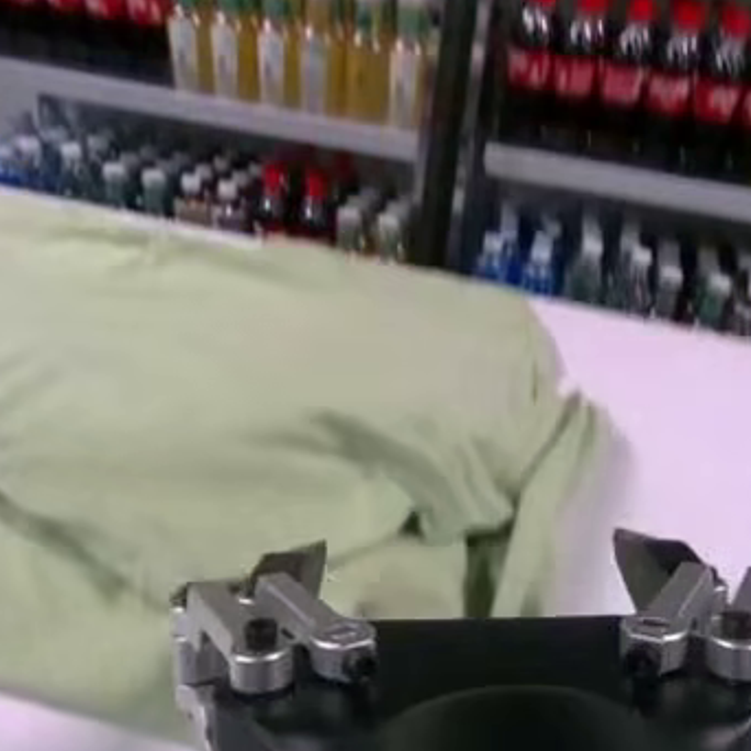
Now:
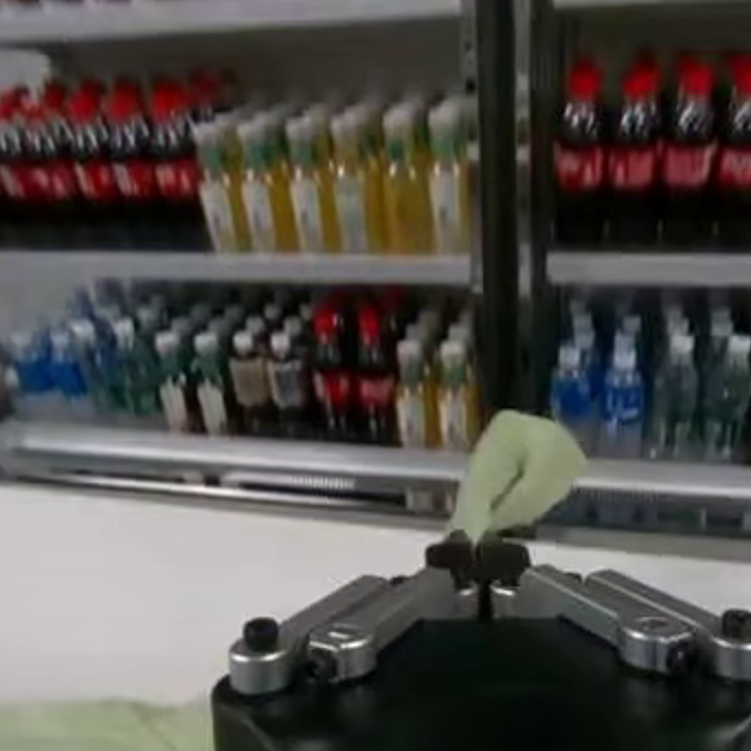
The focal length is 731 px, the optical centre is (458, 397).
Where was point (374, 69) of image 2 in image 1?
out of view
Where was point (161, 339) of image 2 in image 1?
[108, 167]
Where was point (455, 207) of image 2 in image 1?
[412, 84]
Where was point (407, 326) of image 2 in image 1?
[348, 195]
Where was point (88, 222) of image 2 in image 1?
[47, 34]
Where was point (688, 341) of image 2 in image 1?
[598, 246]
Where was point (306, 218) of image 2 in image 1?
[269, 70]
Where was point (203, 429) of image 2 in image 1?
hidden
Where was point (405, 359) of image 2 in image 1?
[343, 223]
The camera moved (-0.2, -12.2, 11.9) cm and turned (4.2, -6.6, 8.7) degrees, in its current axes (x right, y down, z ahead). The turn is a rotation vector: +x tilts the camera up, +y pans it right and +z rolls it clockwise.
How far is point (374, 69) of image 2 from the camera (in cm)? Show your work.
Same point in image 1: out of view, so can't triangulate
Depth by eye ≈ 128.6 cm
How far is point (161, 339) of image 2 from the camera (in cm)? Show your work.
Same point in image 1: (108, 167)
Lens distortion: small
With the camera's turn undone = (108, 167) rotated by (-4.2, 6.6, -8.7) degrees = (187, 279)
Shift in y = 279 - 339 = -60 px
Pixels from centre = 279 - 397 = -118 px
Depth = (focal length * move down - pixels from centre * move ahead) / shift = (731 * (-12.2) - (-118) * 11.9) / (-60) = (-8918.2 - (-1404.2)) / (-60) = -7514 / (-60) = 125.2 cm
